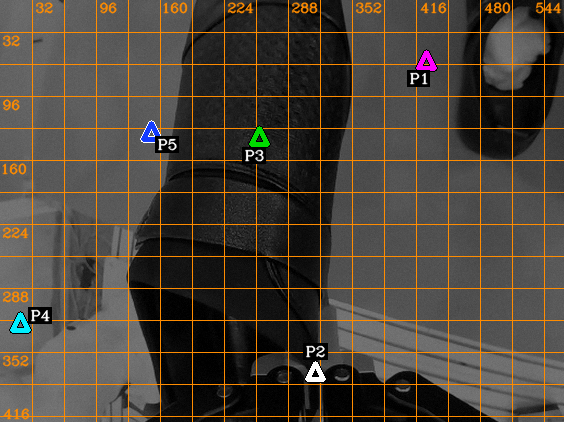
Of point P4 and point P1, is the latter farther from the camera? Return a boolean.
False

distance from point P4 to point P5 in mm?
1599 millimetres.

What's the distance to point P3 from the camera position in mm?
125 millimetres.

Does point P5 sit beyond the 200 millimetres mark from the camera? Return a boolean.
True

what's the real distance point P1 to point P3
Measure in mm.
290 millimetres.

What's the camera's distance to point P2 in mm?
112 millimetres.

